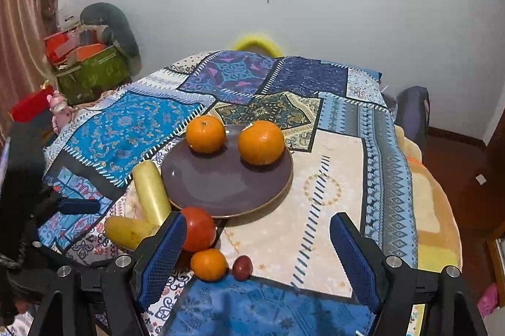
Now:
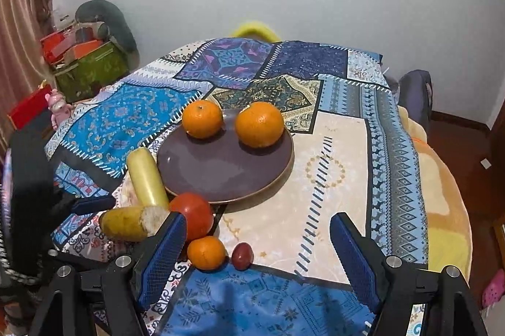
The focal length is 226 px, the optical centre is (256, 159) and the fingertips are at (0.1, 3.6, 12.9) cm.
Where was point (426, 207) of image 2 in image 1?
[417, 225]
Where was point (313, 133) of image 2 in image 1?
[312, 152]
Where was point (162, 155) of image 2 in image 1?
[166, 169]
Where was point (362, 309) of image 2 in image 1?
[353, 319]
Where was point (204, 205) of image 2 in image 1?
[208, 220]
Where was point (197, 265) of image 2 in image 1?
[199, 275]
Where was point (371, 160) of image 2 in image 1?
[366, 179]
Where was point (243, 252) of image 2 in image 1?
[243, 264]
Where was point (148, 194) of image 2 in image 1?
[153, 206]
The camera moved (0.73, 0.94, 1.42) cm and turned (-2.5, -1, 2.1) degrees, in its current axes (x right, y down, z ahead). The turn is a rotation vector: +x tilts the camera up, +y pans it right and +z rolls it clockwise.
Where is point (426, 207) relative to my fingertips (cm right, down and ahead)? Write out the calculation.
Same point in image 1: (417, 225)
Lens distortion: too large to triangulate
Depth by eye ≈ 23.3 cm
Right of the camera ≈ 22.7 cm
Down from the camera ≈ 6.4 cm
Offset = (right, down, depth) − fingertips = (22.7, 6.4, 23.3) − (0.1, 3.6, 12.9) = (22.6, 2.8, 10.4) cm
Between the fingers? no
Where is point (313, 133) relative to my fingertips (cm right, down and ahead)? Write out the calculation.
Same point in image 1: (312, 152)
Lens distortion: small
Corrected for the turn = (312, 152) rotated by (2.5, 1, -2.1) degrees = (316, 140)
Shift in y = 140 − 133 = 7 px, too small to triangulate
Depth by eye ≈ 34.8 cm
Right of the camera ≈ 9.0 cm
Down from the camera ≈ -4.1 cm
Offset = (right, down, depth) − fingertips = (9.0, -4.1, 34.8) − (0.1, 3.6, 12.9) = (8.9, -7.7, 21.9) cm
Between the fingers? no
